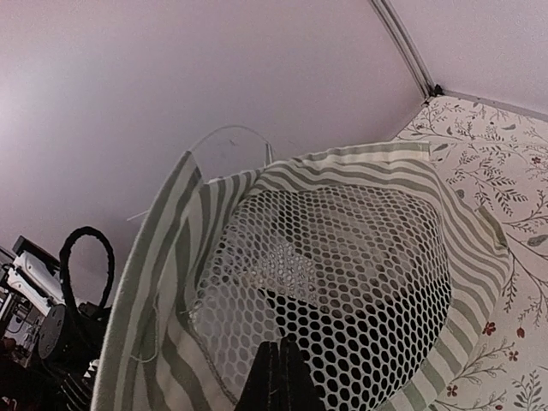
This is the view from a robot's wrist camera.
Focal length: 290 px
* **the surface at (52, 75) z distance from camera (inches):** 15.6
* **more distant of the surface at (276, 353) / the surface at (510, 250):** surface at (510, 250)
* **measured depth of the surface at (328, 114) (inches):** 23.3
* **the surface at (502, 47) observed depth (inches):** 13.1
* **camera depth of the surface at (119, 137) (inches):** 19.2
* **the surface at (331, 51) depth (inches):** 21.0
